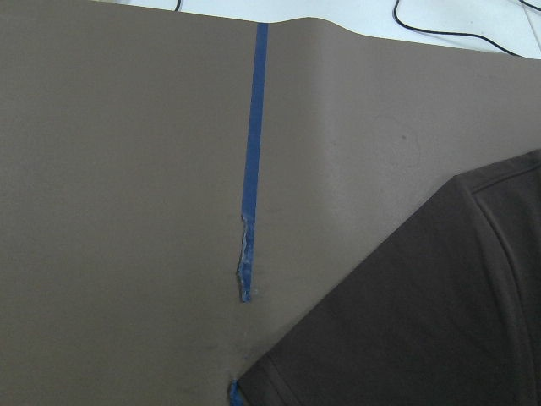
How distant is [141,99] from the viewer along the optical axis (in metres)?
0.308

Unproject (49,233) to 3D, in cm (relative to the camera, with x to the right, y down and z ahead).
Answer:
(-14.1, 1.8, 25.0)

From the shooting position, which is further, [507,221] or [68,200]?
[507,221]

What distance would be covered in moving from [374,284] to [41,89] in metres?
0.286

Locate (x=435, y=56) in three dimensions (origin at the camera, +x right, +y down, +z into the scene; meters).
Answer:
(0.156, -0.141, 0.372)

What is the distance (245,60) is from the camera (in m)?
0.341

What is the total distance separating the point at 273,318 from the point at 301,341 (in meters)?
0.021

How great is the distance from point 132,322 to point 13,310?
68 millimetres

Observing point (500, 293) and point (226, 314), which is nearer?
point (226, 314)

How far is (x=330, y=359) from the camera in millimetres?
234

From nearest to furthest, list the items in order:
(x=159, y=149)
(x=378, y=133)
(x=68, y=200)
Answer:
(x=68, y=200)
(x=159, y=149)
(x=378, y=133)

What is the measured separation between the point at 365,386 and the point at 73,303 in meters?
0.179

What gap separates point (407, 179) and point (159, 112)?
7.82 inches

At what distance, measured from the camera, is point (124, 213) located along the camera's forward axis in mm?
262

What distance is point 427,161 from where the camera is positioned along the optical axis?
0.313 m

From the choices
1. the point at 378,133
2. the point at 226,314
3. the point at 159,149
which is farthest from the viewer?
the point at 378,133

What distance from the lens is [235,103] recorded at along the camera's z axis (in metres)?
0.317

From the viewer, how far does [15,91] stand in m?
0.299

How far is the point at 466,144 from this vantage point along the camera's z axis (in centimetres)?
32.6

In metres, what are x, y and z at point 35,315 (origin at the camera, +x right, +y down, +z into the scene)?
(-0.136, 0.064, 0.226)

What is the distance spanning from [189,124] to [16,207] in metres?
0.130

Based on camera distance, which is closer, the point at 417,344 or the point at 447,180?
the point at 417,344

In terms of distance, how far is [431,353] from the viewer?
0.243 m
